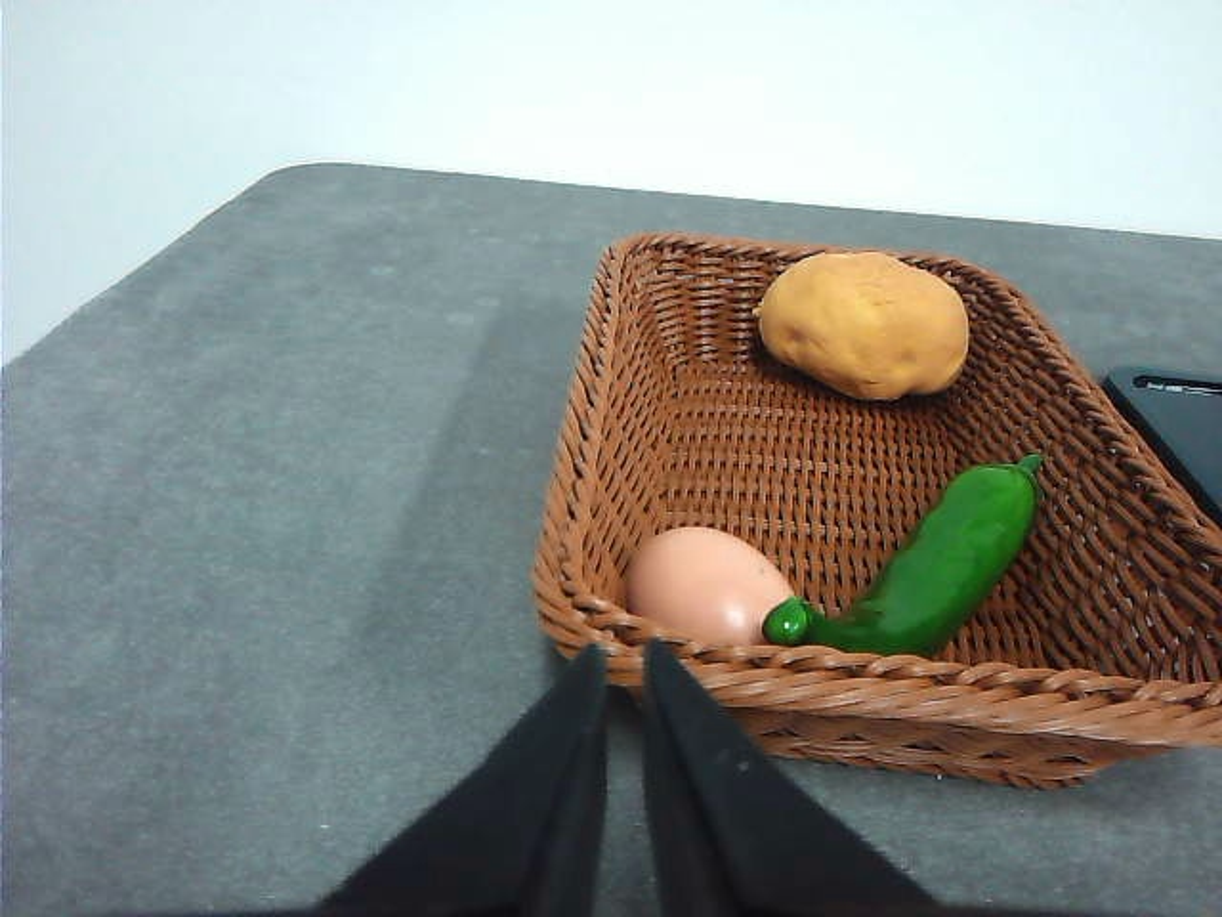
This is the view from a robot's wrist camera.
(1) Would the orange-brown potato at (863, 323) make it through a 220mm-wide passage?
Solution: yes
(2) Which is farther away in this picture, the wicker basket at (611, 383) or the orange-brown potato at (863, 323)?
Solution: the orange-brown potato
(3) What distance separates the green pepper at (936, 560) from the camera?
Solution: approx. 274mm
